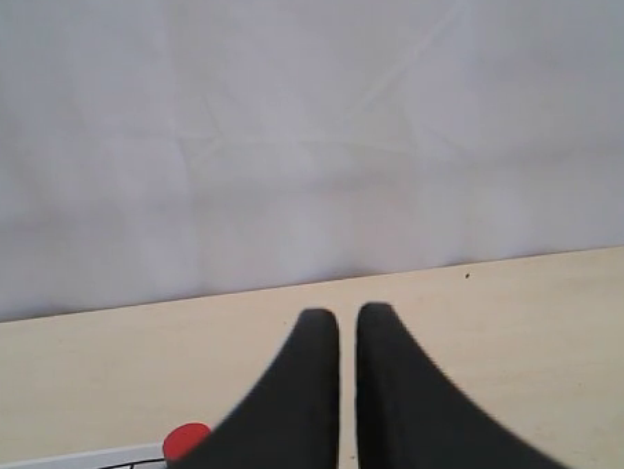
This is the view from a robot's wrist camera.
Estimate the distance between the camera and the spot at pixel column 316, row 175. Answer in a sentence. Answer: The spot at pixel column 316, row 175 appears at a camera distance of 649 mm.
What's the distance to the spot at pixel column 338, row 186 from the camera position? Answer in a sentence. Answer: The spot at pixel column 338, row 186 lies at roughly 656 mm from the camera.
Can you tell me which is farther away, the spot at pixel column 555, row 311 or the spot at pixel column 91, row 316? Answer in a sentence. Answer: Comparing how far the spot at pixel column 555, row 311 and the spot at pixel column 91, row 316 are from the camera, the farther is the spot at pixel column 91, row 316.
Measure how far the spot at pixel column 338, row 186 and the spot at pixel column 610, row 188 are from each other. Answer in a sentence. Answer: Measured point to point, the spot at pixel column 338, row 186 and the spot at pixel column 610, row 188 are 262 mm apart.
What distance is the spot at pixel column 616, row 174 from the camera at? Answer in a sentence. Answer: The estimated depth of the spot at pixel column 616, row 174 from the camera is 644 mm.
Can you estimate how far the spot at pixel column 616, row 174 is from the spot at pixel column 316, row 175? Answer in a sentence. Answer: Measured in 3D, the distance from the spot at pixel column 316, row 175 to the spot at pixel column 616, row 174 is 285 mm.
